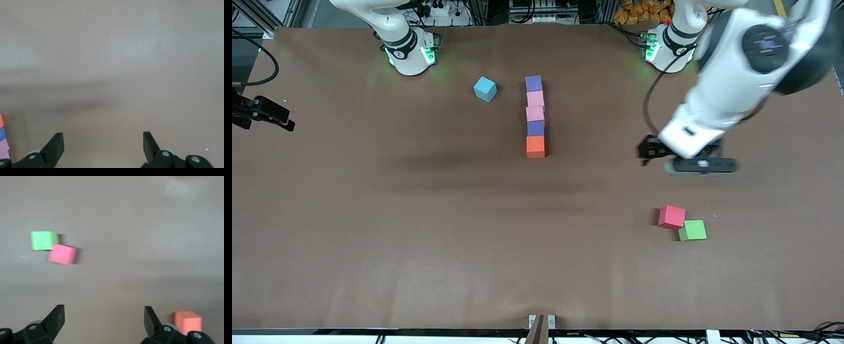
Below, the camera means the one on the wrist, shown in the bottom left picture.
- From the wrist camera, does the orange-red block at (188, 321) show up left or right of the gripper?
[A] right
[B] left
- A
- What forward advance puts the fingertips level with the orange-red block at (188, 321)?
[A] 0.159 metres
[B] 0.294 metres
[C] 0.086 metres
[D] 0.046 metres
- B
